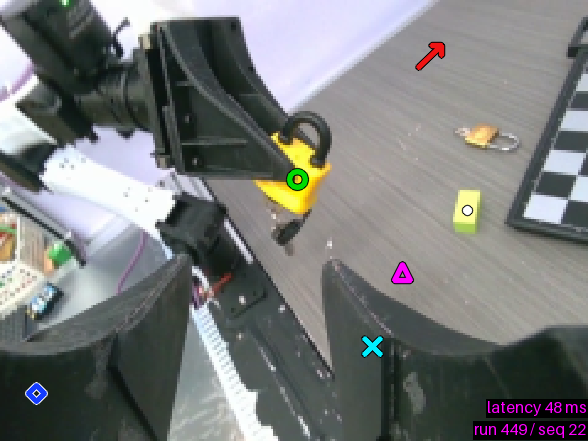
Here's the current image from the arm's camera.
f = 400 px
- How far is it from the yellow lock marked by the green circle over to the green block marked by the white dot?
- 32.9 centimetres
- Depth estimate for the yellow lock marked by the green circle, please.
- 25.8 centimetres
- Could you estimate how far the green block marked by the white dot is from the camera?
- 50.9 centimetres
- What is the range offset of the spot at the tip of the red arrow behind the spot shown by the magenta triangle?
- 22.5 centimetres
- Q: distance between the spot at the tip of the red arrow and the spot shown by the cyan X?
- 78.9 centimetres
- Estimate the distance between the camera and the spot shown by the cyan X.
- 8.2 centimetres
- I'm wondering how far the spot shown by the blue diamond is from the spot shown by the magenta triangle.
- 50.4 centimetres
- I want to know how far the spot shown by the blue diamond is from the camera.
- 4.9 centimetres
